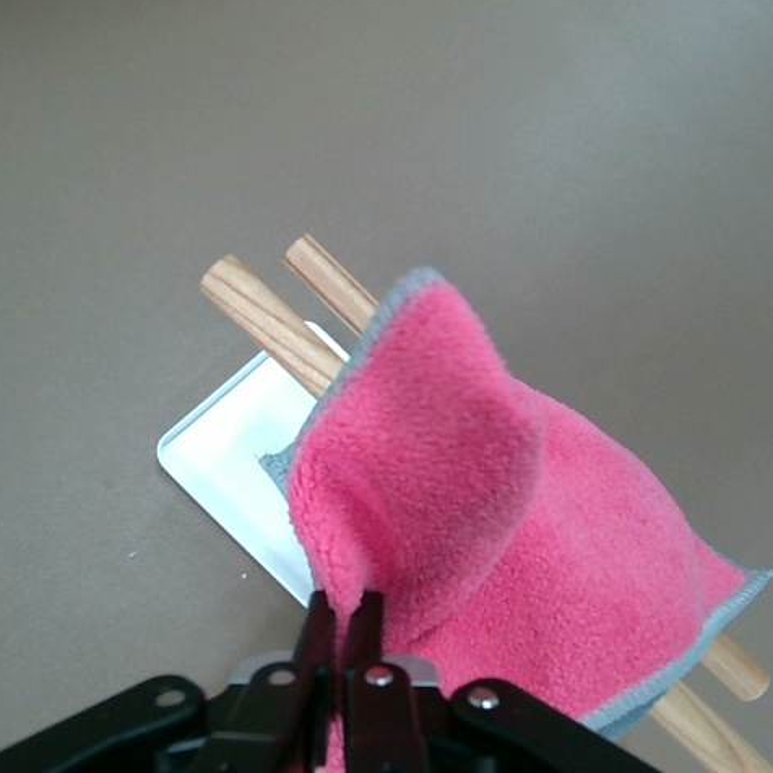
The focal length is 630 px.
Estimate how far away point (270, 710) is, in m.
0.106
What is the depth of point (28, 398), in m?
0.286
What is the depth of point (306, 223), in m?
0.360
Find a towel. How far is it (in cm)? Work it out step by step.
Position in the image: (533, 561)
Edge pixels: (327, 395), (662, 692)
Size in the image = sqrt((662 - 327)^2 + (692 - 395)^2) = 448 px
Physical size ≈ 12.0 cm
Distance from the camera = focal length * physical size / size in the image = 630 * 12.0 / 448 = 16.9 cm
